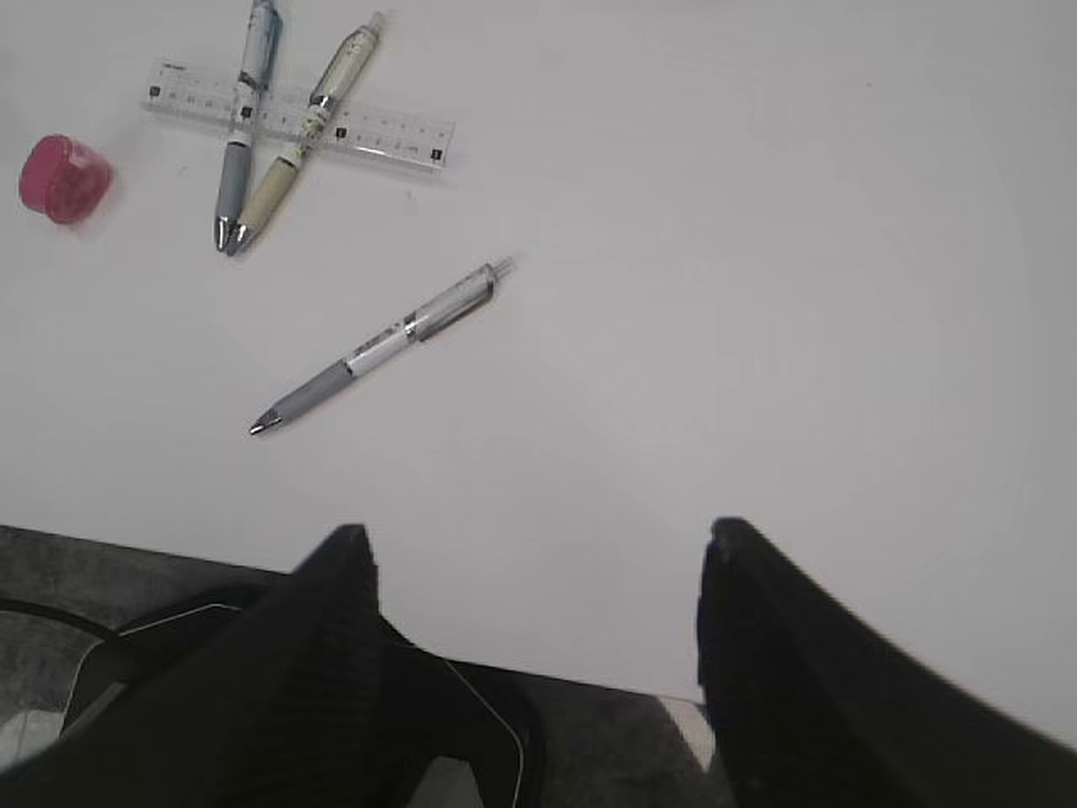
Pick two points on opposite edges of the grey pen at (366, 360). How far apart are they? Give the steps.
Real span ~ 14.8 cm
Opposite edges: (255, 434), (514, 264)
Span in the image = sqrt((514 - 255)**2 + (434 - 264)**2) = 310 px
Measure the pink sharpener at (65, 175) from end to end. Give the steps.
Real span ~ 3.8 cm
Opposite edges: (47, 213), (82, 144)
Span in the image = sqrt((82 - 47)**2 + (213 - 144)**2) = 77 px
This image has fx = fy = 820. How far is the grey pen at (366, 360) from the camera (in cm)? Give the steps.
Distance from the camera = focal length * real span / span in the image = 820 * 14.8 / 310 = 39.1 cm
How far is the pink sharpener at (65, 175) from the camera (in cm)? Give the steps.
Distance from the camera = focal length * real span / span in the image = 820 * 3.8 / 77 = 40.5 cm
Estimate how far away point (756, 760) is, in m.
0.096
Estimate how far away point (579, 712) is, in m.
1.146
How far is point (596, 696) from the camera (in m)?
1.149
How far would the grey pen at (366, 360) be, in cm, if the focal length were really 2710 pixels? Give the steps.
Distance from the camera = focal length * real span / span in the image = 2710 * 14.8 / 310 = 129.4 cm
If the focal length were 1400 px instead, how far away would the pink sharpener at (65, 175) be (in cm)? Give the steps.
Distance from the camera = focal length * real span / span in the image = 1400 * 3.8 / 77 = 69.1 cm
